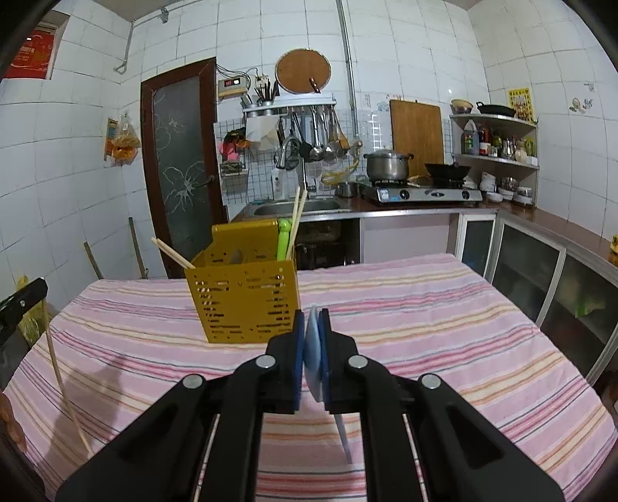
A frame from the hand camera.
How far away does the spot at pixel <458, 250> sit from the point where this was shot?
The spot at pixel <458, 250> sits about 117.3 cm away.
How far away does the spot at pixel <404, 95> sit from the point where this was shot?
The spot at pixel <404, 95> sits about 134.2 cm away.
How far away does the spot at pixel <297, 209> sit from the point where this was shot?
The spot at pixel <297, 209> sits about 32.8 cm away.
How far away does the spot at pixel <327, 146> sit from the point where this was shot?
The spot at pixel <327, 146> sits about 138.5 cm away.
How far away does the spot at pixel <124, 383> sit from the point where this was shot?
The spot at pixel <124, 383> sits about 22.9 cm away.
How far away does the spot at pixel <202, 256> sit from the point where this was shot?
The spot at pixel <202, 256> sits about 34.3 cm away.
